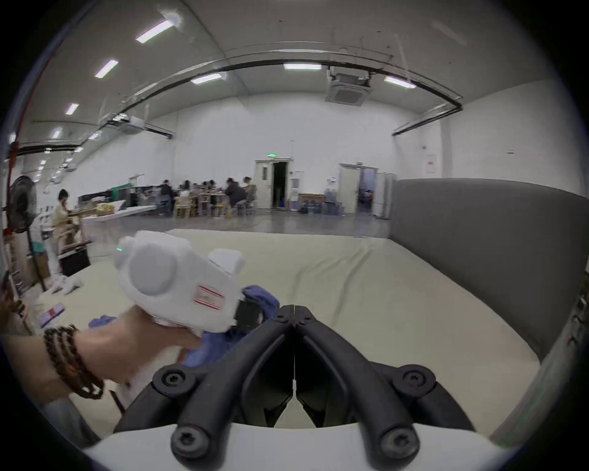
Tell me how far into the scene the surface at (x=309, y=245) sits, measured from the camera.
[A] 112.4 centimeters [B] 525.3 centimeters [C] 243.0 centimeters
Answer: [A] 112.4 centimeters
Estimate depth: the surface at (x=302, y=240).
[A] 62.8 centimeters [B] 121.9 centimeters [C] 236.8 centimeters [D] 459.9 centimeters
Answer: [B] 121.9 centimeters
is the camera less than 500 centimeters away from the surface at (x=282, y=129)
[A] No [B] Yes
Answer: [A] No
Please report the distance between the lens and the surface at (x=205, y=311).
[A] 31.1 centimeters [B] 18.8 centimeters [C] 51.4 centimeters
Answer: [B] 18.8 centimeters
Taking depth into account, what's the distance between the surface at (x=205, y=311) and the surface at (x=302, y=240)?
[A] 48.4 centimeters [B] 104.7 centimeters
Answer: [B] 104.7 centimeters
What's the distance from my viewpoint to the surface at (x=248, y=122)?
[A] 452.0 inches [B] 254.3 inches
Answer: [B] 254.3 inches
